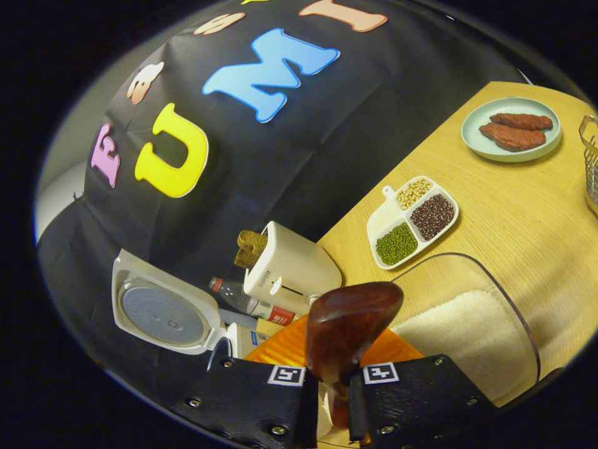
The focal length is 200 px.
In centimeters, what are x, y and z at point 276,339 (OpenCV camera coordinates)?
(-1.6, 7.3, 9.6)

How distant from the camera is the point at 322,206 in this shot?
0.598 metres

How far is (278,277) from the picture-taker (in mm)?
314

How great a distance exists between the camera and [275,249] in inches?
12.49

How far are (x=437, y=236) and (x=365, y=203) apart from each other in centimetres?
28.9

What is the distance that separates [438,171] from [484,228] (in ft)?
0.617

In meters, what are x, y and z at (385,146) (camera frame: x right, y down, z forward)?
(0.231, -0.251, 0.482)

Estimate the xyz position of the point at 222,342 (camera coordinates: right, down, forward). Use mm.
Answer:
(-138, 218, 263)

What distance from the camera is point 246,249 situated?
1.220 ft

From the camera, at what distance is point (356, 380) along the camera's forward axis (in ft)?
0.189

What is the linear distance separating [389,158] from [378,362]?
1.844ft

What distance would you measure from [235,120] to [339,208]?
441 millimetres

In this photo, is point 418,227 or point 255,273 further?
point 255,273

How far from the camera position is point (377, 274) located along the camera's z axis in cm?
31.0

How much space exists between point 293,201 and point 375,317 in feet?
1.830

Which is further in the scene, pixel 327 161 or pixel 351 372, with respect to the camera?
pixel 327 161

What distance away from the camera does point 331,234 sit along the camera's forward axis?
555 mm

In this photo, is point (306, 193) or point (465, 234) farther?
point (306, 193)

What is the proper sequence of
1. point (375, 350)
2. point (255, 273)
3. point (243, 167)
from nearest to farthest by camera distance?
point (375, 350), point (255, 273), point (243, 167)

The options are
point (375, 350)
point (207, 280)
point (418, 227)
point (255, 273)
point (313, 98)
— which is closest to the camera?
point (375, 350)

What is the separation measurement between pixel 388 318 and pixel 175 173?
28.37 inches

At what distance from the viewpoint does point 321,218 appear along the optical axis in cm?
61.5

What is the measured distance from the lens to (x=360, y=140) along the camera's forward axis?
0.487 metres
